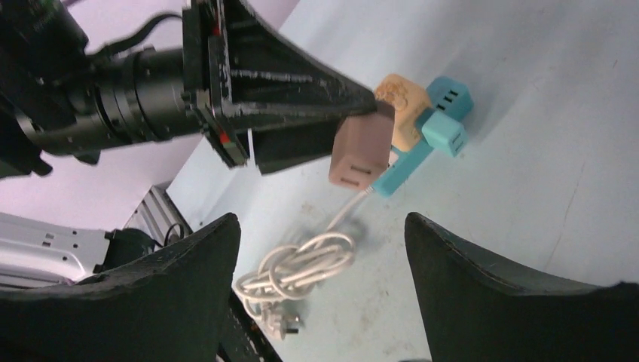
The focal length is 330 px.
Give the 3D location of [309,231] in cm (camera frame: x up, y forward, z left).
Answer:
(-7.0, 45.0, 1.8)

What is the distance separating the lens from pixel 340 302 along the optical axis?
1.244 ft

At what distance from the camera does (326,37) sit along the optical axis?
626 millimetres

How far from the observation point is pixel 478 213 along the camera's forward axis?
13.04 inches

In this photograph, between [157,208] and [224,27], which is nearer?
[224,27]

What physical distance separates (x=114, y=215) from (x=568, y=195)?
85.8cm

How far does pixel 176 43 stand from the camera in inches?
27.02

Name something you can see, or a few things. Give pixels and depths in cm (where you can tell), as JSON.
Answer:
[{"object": "peach cube", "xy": [399, 105]}, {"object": "plug", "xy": [361, 151], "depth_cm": 18.6}]

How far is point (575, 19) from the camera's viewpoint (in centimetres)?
35.8

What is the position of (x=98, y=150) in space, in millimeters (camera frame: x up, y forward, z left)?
(20, 210, 146)

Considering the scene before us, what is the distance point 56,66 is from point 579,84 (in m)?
0.434

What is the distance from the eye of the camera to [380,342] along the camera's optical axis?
1.097 ft

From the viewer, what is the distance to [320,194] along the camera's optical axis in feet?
1.530

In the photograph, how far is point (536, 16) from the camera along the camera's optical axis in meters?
0.387

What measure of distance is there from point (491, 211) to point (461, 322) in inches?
10.82

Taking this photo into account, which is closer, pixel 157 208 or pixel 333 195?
pixel 333 195

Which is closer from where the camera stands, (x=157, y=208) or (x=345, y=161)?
(x=345, y=161)

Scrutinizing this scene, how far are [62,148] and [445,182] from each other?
34.4cm
